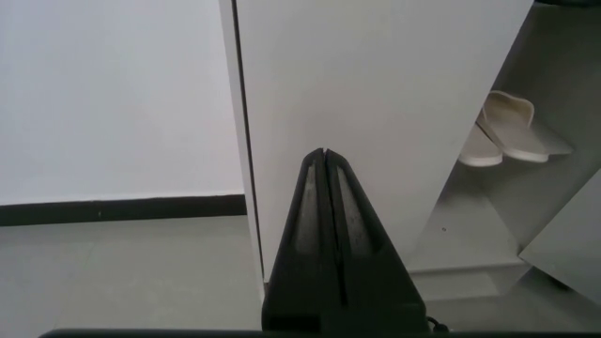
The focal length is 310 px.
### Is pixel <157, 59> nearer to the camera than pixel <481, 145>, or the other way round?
Pixel <481, 145>.

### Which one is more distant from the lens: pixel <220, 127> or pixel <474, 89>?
Pixel <220, 127>.

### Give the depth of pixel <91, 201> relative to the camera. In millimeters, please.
700 millimeters.

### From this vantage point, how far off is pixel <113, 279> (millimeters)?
641 millimeters.

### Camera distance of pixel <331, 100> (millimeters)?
272 millimeters.

